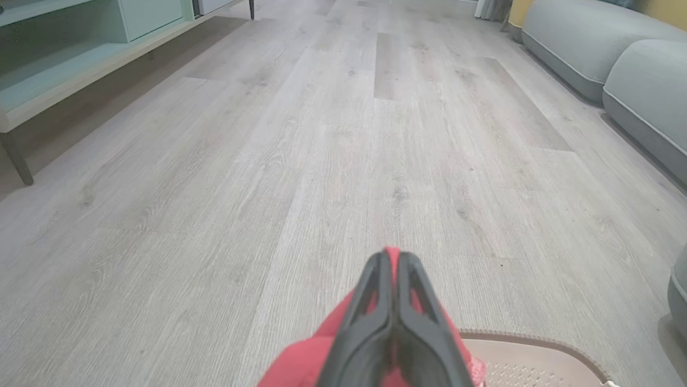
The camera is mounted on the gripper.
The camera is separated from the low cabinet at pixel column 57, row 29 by 1.32 m.
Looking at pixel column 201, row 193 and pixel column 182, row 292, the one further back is pixel column 201, row 193.
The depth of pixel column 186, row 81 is 1.64 m.
